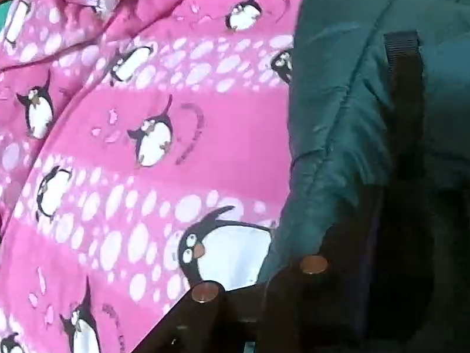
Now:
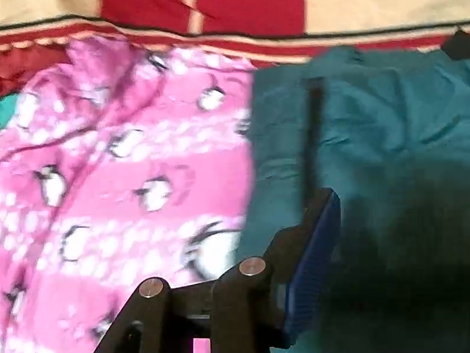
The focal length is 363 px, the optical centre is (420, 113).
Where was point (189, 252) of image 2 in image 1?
[186, 248]
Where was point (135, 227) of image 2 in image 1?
[123, 184]
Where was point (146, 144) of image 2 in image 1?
[154, 68]
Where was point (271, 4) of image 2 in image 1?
out of view
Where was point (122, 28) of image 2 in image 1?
out of view
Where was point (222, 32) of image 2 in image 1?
out of view
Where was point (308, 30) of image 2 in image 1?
out of view
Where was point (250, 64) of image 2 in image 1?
out of view
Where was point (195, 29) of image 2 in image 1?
out of view
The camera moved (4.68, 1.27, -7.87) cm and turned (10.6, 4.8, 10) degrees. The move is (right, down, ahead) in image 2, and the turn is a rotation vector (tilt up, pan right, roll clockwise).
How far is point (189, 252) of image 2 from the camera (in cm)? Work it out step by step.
Same point in image 1: (186, 248)
Lens distortion: too large to triangulate
Depth by eye ≈ 18.7 cm
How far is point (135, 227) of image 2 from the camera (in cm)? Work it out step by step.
Same point in image 1: (123, 184)
Lens distortion: too large to triangulate
Depth by eye ≈ 21.4 cm
